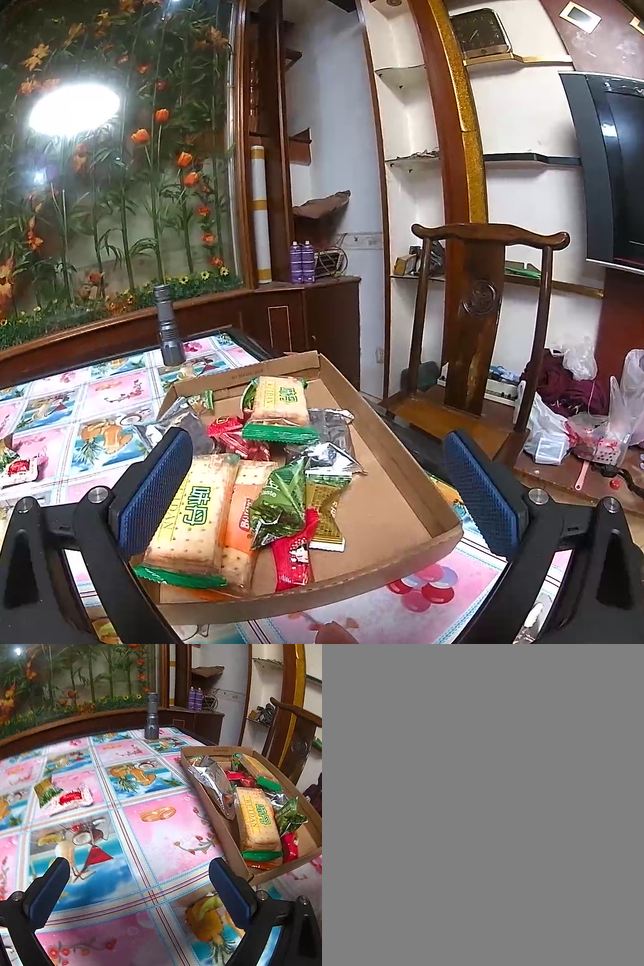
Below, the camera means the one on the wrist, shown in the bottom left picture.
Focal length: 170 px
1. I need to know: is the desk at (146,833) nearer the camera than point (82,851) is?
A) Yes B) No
B
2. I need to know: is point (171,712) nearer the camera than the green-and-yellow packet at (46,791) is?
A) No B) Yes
A
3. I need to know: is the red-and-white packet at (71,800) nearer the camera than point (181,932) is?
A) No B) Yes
A
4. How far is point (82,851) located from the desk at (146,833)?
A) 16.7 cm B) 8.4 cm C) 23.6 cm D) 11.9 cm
B
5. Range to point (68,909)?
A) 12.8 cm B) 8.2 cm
A
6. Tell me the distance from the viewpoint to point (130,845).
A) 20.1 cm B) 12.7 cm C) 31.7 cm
A
